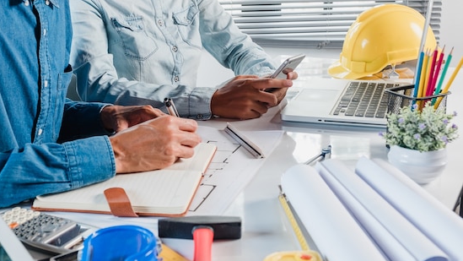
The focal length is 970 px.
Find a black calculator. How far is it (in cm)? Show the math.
Location: (46, 231)
Edges: (1, 215), (83, 241)
Apparent span = √((83 − 1)² + (241 − 215)²) = 86 px
Physical span ≈ 11.9 cm
Depth = focal length × physical span / apparent span = 970 × 11.9 / 86 = 134.2 cm
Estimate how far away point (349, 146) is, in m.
1.695
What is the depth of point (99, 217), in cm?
141.5
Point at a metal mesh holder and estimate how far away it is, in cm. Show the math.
Location: (409, 100)
Edges: (388, 98), (446, 100)
Apparent span = √((446 − 388)² + (100 − 98)²) = 58 px
Physical span ≈ 10.1 cm
Depth = focal length × physical span / apparent span = 970 × 10.1 / 58 = 168.9 cm
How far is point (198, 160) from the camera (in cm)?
160.5
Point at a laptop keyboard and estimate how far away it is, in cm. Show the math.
Location: (364, 100)
Edges: (333, 110), (399, 84)
Apparent span = √((399 − 333)² + (110 − 84)²) = 71 px
Physical span ≈ 13.9 cm
Depth = focal length × physical span / apparent span = 970 × 13.9 / 71 = 189.9 cm
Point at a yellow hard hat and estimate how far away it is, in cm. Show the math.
Location: (381, 40)
Edges: (327, 70), (423, 18)
Apparent span = √((423 − 327)² + (70 − 18)²) = 109 px
Physical span ≈ 23.9 cm
Depth = focal length × physical span / apparent span = 970 × 23.9 / 109 = 212.7 cm
